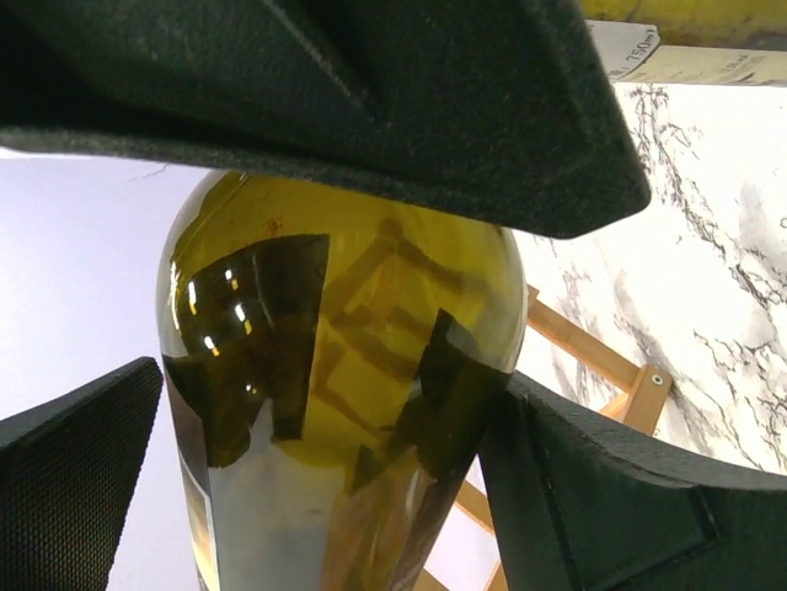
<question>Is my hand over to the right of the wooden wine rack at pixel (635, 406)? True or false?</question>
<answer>False</answer>
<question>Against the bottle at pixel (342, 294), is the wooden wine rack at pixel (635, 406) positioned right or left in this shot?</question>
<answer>Right</answer>
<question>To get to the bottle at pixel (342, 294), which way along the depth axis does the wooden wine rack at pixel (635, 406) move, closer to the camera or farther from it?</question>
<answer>Closer</answer>
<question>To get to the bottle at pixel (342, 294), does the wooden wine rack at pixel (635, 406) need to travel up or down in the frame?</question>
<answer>Up</answer>
